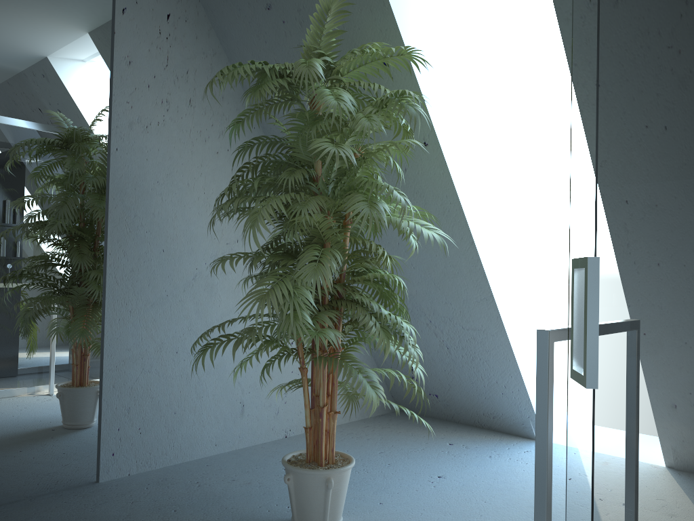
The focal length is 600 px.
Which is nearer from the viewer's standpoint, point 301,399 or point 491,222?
point 491,222

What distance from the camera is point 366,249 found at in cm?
253

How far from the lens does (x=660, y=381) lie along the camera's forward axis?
0.71m

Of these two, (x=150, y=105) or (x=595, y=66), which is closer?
(x=595, y=66)

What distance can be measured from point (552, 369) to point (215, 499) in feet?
5.84

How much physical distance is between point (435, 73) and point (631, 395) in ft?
7.59

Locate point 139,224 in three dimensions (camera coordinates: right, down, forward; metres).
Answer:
(-1.00, -0.17, 2.90)

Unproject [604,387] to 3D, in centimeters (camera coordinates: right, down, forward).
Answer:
(31, 15, 71)

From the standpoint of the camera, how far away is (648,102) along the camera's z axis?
72 centimetres

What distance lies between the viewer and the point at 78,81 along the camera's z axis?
270 centimetres

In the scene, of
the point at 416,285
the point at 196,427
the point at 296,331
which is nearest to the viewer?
the point at 296,331

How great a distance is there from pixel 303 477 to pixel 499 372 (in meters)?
1.68

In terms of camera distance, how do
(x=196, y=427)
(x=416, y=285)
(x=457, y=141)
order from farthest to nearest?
(x=416, y=285) → (x=196, y=427) → (x=457, y=141)

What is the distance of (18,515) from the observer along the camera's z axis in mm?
2364

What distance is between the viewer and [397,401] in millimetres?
4344

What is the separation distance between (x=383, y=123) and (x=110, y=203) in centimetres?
137

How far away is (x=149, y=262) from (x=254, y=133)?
3.21 feet

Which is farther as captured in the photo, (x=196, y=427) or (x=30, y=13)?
(x=196, y=427)

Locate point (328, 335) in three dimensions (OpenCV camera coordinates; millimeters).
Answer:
(-62, 251, 2012)

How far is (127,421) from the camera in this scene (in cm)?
285

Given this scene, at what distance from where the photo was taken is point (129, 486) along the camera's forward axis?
8.90 feet

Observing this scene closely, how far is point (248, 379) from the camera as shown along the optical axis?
11.1 feet

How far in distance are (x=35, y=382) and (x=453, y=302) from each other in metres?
2.12
